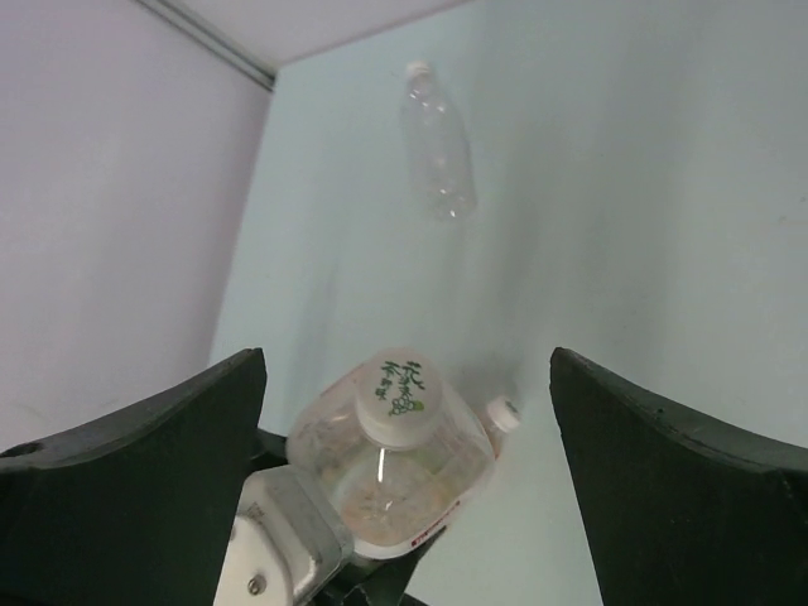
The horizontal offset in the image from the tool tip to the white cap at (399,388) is 0.2 cm to the left.
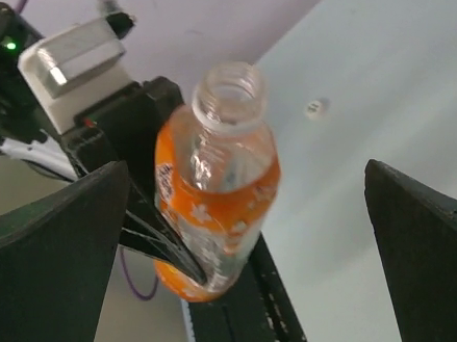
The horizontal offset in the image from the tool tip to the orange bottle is 1.2 cm to the left.
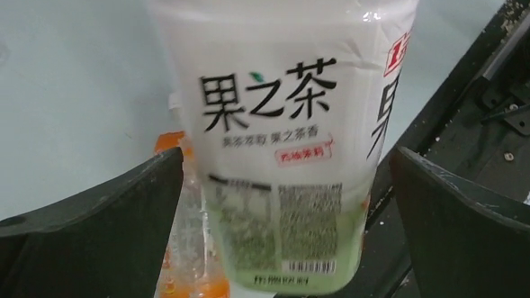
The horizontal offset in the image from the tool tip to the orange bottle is 8.5 cm to the left.
